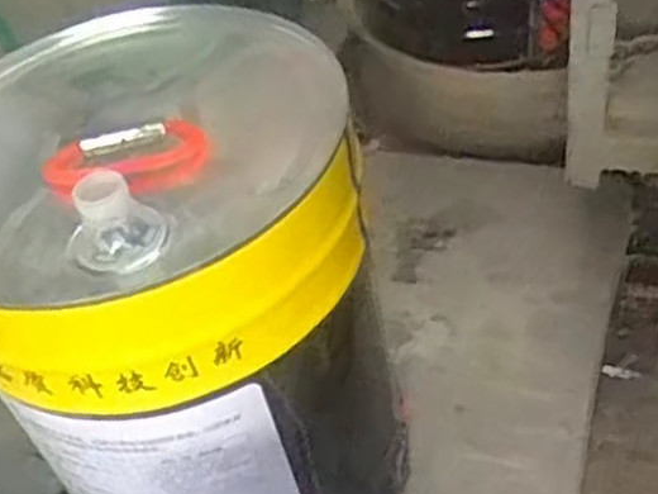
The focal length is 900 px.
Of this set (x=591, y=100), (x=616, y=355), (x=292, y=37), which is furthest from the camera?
(x=616, y=355)

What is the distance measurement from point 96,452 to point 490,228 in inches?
18.99

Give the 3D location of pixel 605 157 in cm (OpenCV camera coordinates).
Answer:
(22.1, -7.1, 70.7)

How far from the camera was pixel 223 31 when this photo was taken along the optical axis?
58.6cm

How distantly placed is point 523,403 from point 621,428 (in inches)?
3.80

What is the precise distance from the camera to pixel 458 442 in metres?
0.711

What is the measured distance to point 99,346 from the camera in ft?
1.435

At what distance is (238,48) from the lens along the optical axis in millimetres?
585

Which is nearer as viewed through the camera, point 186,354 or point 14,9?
point 186,354

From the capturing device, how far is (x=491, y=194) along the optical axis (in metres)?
0.897

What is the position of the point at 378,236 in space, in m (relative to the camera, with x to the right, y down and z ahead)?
(0.049, -0.011, 0.879)

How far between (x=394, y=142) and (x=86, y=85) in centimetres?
49.4

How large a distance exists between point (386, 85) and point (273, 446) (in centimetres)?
54.3

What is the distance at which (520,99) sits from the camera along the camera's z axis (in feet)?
3.007

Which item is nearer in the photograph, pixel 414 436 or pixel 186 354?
pixel 186 354

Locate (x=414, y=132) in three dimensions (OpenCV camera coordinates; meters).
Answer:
(0.097, -0.130, 1.016)

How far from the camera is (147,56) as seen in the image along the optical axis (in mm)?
571

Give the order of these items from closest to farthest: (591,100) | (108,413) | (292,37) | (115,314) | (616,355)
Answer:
(115,314), (108,413), (292,37), (591,100), (616,355)

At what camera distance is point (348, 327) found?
0.611 m

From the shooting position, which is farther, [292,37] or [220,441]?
[292,37]

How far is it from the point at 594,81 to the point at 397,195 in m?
0.327

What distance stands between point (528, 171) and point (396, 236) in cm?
15.7

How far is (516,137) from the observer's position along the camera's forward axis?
95.8 cm
